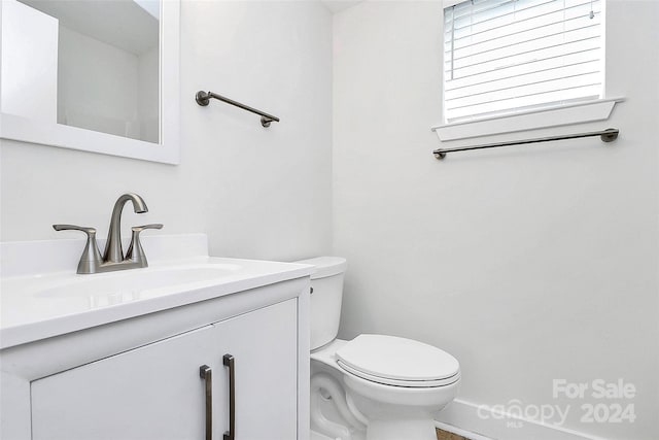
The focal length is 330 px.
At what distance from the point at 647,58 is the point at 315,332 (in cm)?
159

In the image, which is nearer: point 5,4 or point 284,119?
point 5,4

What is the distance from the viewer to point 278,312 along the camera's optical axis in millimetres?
812

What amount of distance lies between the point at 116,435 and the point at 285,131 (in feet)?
4.24

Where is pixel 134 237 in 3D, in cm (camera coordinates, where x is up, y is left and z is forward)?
(-5, 52, 89)

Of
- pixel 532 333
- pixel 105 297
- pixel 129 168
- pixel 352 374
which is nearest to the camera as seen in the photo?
pixel 105 297

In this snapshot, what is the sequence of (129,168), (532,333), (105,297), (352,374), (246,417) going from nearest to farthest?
(105,297), (246,417), (129,168), (352,374), (532,333)

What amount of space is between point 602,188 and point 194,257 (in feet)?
4.94

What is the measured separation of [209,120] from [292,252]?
0.69m

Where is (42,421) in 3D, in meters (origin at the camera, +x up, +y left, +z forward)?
(-0.26, 0.37, 0.43)

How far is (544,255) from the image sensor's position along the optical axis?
1.36 metres

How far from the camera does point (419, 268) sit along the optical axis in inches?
64.3

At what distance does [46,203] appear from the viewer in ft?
2.67

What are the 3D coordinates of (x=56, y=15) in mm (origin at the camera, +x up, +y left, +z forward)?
(515, 691, 844)

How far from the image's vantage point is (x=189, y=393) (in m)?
0.61

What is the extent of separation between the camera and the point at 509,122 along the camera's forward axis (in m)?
1.40

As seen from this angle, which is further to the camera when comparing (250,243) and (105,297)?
(250,243)

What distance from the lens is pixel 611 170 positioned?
125 cm

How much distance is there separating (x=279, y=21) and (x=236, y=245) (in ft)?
3.43

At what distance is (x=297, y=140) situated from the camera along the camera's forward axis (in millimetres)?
1630

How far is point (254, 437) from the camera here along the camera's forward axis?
29.3 inches

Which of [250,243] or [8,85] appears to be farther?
[250,243]

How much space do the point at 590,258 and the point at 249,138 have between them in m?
1.42
